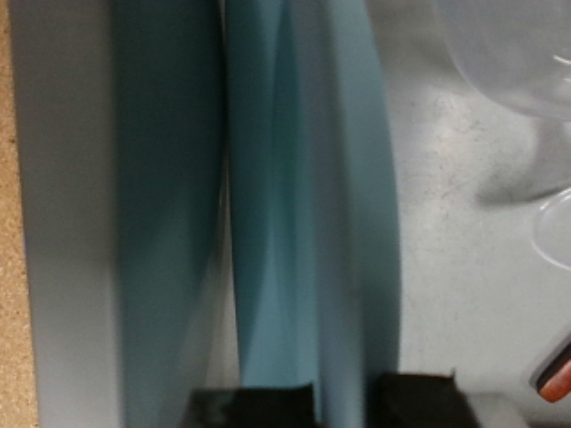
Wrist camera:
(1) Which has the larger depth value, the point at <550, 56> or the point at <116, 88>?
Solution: the point at <550, 56>
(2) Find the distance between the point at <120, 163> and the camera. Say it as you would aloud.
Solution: nine centimetres
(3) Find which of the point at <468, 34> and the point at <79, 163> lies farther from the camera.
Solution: the point at <468, 34>
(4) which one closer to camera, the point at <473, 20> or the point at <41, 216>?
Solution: the point at <41, 216>
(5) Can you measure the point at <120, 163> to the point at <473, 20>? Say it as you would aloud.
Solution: fifteen centimetres
